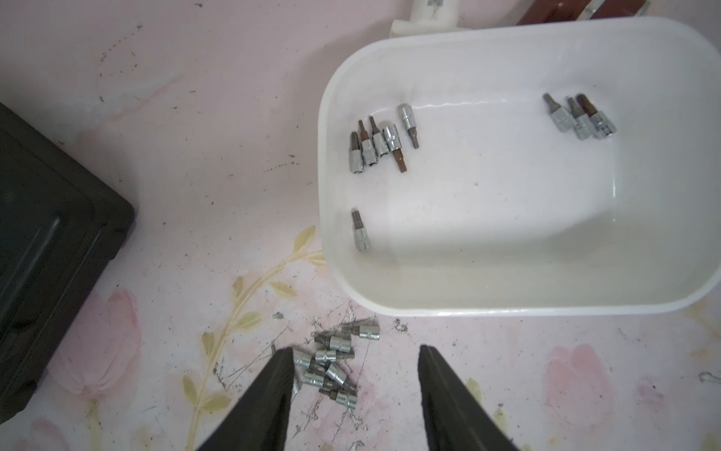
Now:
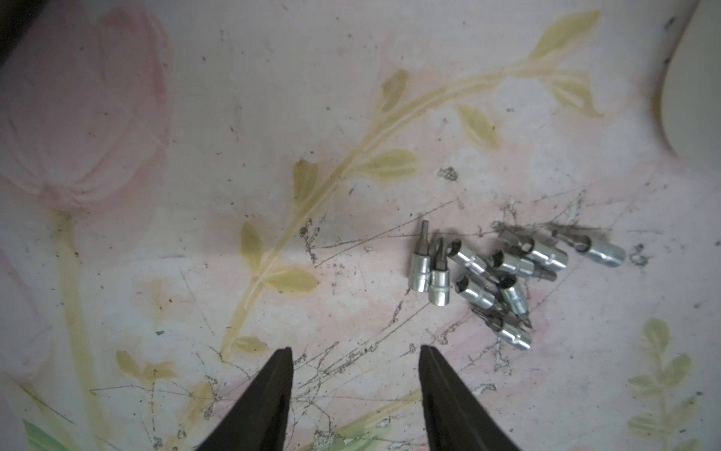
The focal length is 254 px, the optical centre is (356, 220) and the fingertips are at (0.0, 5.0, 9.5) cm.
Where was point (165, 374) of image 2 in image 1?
out of view
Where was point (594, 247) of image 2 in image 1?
[361, 332]
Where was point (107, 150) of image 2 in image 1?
[113, 358]
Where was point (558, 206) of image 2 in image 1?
[341, 313]
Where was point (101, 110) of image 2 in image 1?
[109, 339]
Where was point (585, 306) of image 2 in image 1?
[388, 366]
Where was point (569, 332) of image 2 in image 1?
[388, 386]
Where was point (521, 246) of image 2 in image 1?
[325, 343]
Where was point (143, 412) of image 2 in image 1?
out of view
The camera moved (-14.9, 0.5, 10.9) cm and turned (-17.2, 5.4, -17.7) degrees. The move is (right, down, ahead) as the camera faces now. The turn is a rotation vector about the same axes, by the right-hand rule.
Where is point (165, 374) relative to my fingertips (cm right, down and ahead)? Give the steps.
Same point in image 1: out of view, so can't triangulate
Estimated depth ≈ 15.9 cm
Right of the camera ≈ -12.0 cm
Down from the camera ≈ 9.1 cm
From the fingertips = (right, down, depth) − fingertips = (-12.0, 9.1, 15.9) − (0.0, 5.0, 9.5) = (-12.0, 4.1, 6.4) cm
Would closing now pinch that exact spot? no
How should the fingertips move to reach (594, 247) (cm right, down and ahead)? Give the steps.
Same point in image 1: (361, 332)
Lens distortion: small
Without the rotation = (361, 332) rotated by (17.2, -5.4, 17.7) degrees = (317, 244)
Disparity in x = 317 − 594 = -277 px
Pixels from centre = 317 − 356 = -39 px
Depth = (focal length × move right − pixels from centre × move ahead) / disparity = (254 × (-14.9) − (-39) × 10.9) / (-277) = (-3784.6 − (-425.1)) / (-277) = -3359.5 / (-277) = 12.1 cm
Right of the camera = (x − centre x) × depth / focal length = (594 − 356) × 12.1 / 254 = 11.3 cm
Down from the camera = (y − centre y) × depth / focal length = (247 − 220) × 12.1 / 254 = 1.3 cm
From the fingertips = (right, down, depth) − fingertips = (11.3, 1.3, 12.1) − (0.0, 5.0, 9.5) = (11.3, -3.7, 2.6) cm
Would closing now pinch that exact spot? no
